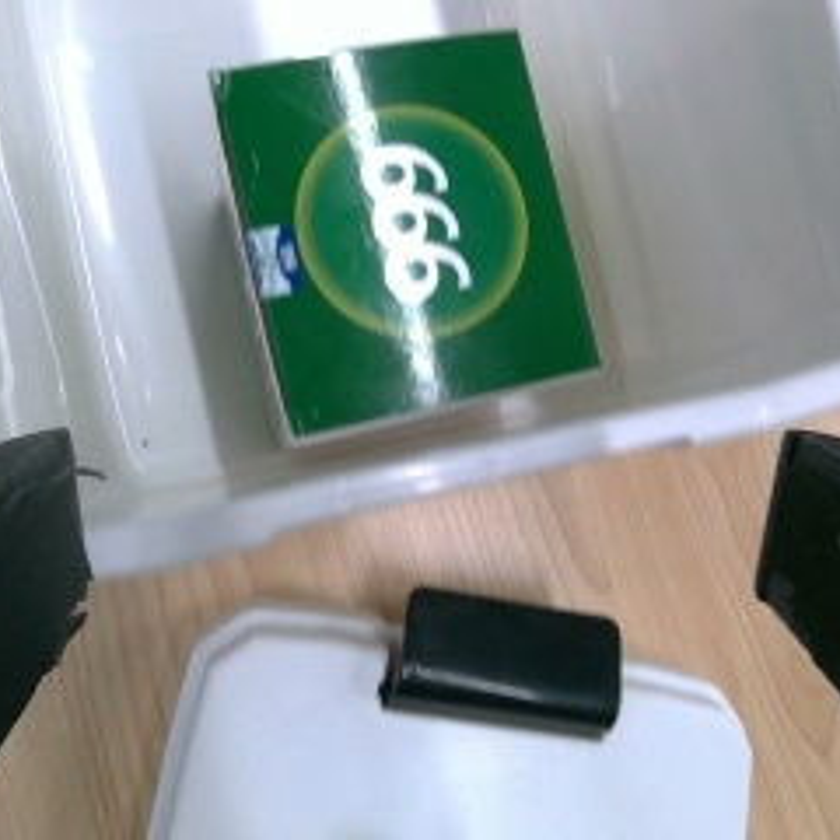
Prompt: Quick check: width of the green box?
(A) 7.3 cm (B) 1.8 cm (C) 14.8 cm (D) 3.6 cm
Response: A

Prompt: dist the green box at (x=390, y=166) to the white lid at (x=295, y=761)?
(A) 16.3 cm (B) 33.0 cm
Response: A

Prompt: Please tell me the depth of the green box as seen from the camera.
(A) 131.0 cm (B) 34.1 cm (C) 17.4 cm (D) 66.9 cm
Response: C

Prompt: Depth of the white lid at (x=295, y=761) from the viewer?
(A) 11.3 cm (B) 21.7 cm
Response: B

